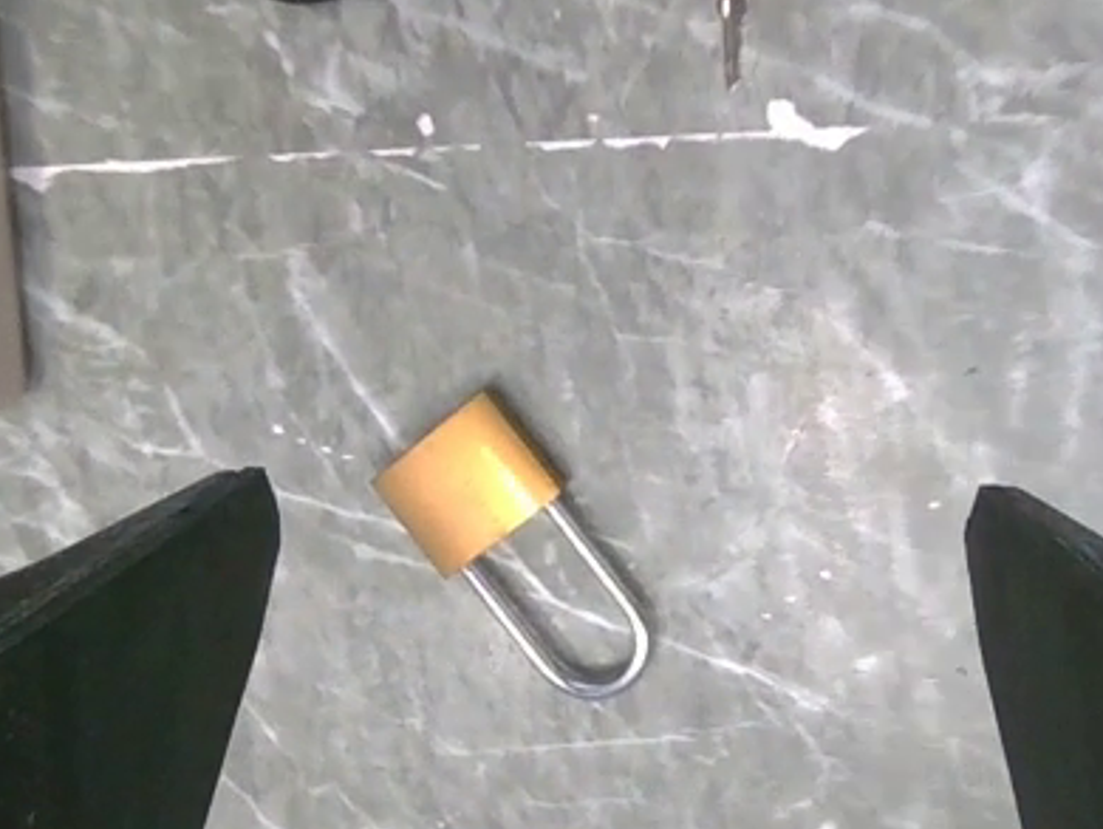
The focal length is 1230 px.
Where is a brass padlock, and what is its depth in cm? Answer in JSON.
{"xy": [468, 485], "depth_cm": 42.6}
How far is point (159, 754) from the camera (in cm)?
11.7
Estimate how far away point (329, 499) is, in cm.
45.8
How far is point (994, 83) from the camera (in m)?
0.386
